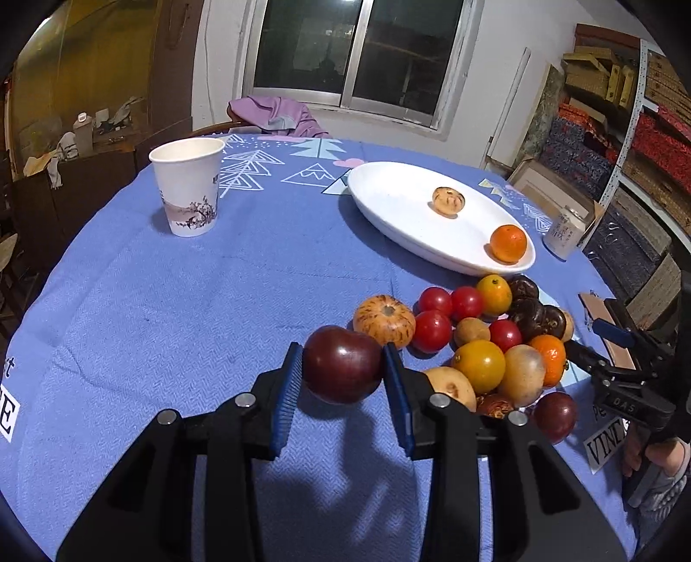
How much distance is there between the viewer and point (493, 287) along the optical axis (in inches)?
7.87

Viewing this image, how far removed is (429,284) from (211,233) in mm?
212

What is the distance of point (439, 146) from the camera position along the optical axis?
127.4 centimetres

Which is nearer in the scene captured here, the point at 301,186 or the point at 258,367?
the point at 258,367

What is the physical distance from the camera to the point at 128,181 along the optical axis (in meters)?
0.67

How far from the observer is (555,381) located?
0.464 feet

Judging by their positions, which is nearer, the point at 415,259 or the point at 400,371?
the point at 400,371

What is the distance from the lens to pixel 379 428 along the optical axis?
0.442 feet

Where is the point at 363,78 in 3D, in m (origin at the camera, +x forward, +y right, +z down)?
(1.090, 0.117, -1.086)

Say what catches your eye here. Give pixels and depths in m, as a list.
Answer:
- tan striped fruit (448, 200): 0.316 m
- orange (508, 244): 0.254 m
- dark red round fruit (340, 365): 0.104 m
- white oval plate (388, 202): 0.325 m
- paper cup (187, 185): 0.186 m

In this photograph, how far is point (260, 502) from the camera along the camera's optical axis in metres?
0.09

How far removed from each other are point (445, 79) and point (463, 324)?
1558 mm

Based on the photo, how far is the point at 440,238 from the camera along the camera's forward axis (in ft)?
0.94

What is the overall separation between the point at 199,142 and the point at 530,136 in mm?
1786

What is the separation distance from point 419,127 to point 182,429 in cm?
153.8

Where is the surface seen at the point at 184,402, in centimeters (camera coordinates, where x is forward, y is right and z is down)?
(12.0, -8.8, 6.6)

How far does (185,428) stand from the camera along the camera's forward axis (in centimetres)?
6.2

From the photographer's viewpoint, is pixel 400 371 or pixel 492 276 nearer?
pixel 400 371
